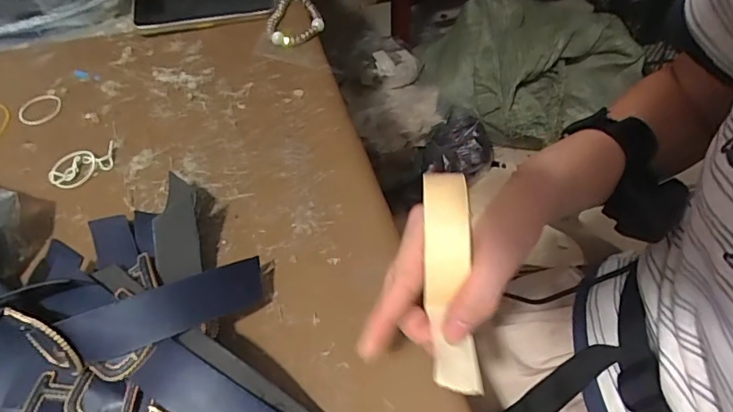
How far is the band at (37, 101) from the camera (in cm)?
48.7
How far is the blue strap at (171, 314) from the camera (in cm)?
31.7
